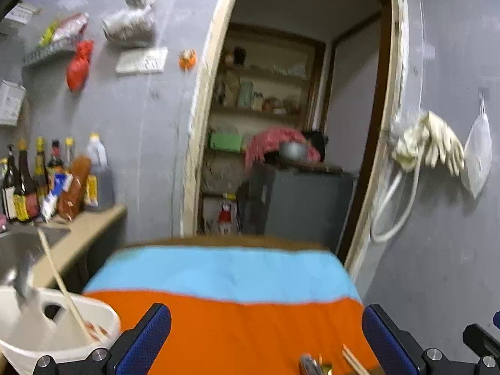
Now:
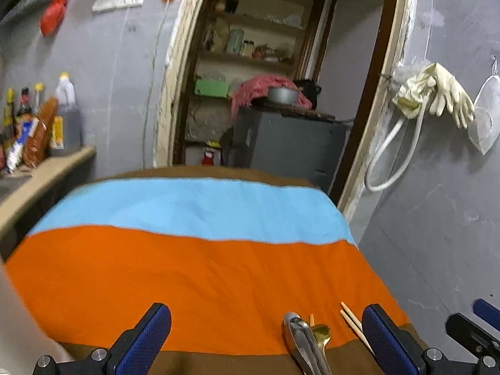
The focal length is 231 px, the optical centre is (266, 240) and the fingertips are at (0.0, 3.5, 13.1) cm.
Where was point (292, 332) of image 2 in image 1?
[306, 368]
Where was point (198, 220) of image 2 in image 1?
[231, 285]
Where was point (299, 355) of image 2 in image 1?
out of view
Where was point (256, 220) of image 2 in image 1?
[277, 284]
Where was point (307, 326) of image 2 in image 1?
[317, 363]
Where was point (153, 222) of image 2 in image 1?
[197, 288]
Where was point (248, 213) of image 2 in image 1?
[270, 278]
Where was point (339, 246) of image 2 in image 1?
[344, 303]
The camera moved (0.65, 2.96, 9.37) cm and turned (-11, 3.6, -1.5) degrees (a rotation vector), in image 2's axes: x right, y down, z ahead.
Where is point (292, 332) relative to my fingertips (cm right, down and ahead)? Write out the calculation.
In image 1: (306, 368)
Lens distortion: too large to triangulate
Depth ≈ 18.6 cm
Right of the camera ≈ 2.2 cm
Down from the camera ≈ 8.0 cm
From the fingertips = (right, down, depth) − fingertips = (2.2, 8.0, 18.6) − (0.0, 3.5, 13.1) = (2.2, 4.5, 5.5) cm
Would the fingertips close on that exact spot? no
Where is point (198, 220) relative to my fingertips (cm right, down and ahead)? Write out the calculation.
In image 1: (231, 285)
Lens distortion: too large to triangulate
Depth ≈ 30.2 cm
Right of the camera ≈ -9.3 cm
Down from the camera ≈ -2.7 cm
From the fingertips = (right, down, depth) − fingertips = (-9.3, -2.7, 30.2) − (0.0, 3.5, 13.1) = (-9.3, -6.2, 17.1) cm
Would the fingertips close on that exact spot? no
